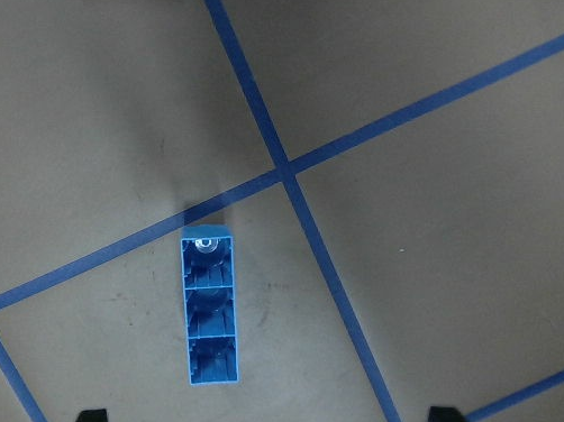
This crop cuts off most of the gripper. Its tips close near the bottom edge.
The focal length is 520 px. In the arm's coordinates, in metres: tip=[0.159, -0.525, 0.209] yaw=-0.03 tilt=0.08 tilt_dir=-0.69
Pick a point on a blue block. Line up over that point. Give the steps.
Blue block: pixel (208, 246)
Where the gripper would land: (235, 277)
Error right in the picture ≈ -0.016 m
Error up in the picture ≈ 0.017 m
Picture right, in the arm's axes = (cos(yaw), sin(yaw)) = (cos(-0.03), sin(-0.03)) = (1.000, -0.030)
Picture up, in the arm's axes = (-sin(yaw), cos(yaw)) = (0.030, 1.000)
Move = error right × picture right + error up × picture up = -0.016 × (1.000, -0.030) + 0.017 × (0.030, 1.000) = (-0.015, 0.017) m
Goal = tip + move = (0.159, -0.525) + (-0.015, 0.017) = (0.144, -0.508) m
Distance to move = √((-0.015)² + 0.017²) = 0.023 m
Lined up before moving (within 0.02 m)? 0.023 ≥ 0.02, so no
